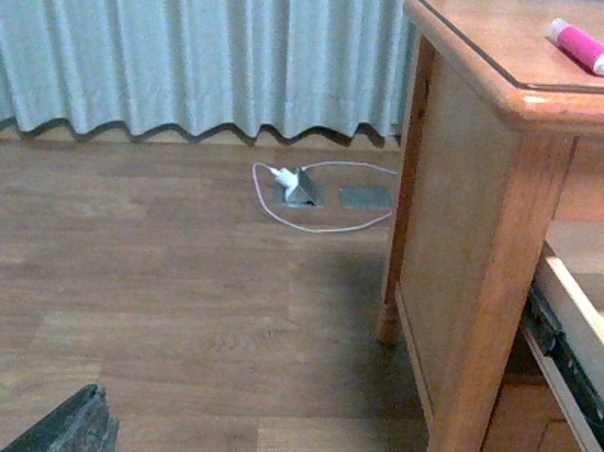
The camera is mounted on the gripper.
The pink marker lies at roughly forty centimetres from the camera.
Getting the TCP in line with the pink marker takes nineteen centimetres to the right and zero centimetres up.
